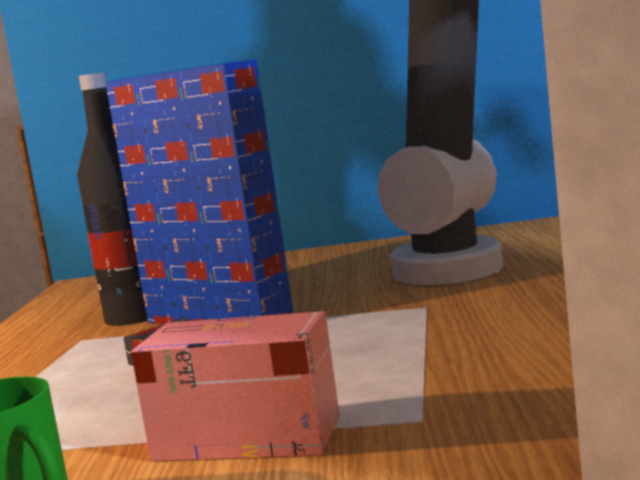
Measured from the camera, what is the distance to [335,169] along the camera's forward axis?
4.567 ft

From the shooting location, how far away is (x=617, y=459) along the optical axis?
0.518 m

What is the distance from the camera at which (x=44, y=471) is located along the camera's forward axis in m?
0.550

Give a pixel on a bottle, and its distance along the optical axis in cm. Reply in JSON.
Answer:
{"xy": [108, 211], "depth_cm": 105.7}

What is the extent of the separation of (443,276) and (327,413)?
420mm

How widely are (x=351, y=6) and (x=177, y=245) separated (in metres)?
0.529

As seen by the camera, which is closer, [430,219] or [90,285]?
[430,219]

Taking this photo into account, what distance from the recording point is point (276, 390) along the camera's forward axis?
63.5cm

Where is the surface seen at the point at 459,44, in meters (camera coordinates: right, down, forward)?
(0.159, -0.222, 1.018)

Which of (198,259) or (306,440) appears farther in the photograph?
(198,259)

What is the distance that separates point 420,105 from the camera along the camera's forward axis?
3.424 feet

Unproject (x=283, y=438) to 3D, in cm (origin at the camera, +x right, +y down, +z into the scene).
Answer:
(-2.6, 14.2, 64.1)

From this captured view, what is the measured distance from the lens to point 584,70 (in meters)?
0.478

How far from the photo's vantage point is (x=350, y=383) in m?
0.776

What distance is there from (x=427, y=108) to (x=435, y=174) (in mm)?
78

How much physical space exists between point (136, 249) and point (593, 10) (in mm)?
706

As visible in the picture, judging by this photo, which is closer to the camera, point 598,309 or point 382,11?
point 598,309

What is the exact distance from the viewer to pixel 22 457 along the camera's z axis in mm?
576
